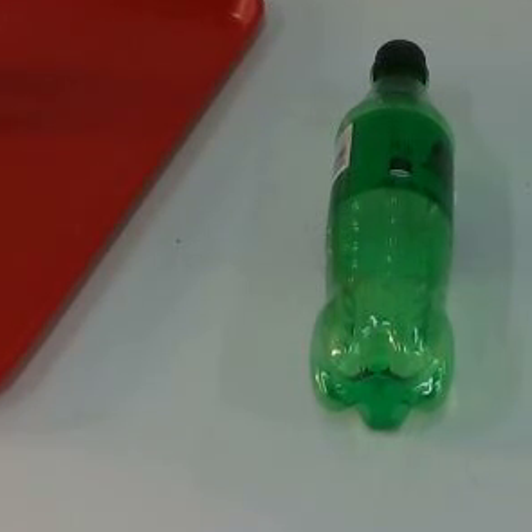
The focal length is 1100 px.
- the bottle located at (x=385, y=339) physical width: 0.056 m
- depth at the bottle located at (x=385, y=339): 0.450 m
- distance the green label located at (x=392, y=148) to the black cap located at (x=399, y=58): 0.104 m
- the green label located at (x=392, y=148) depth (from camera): 0.515 m
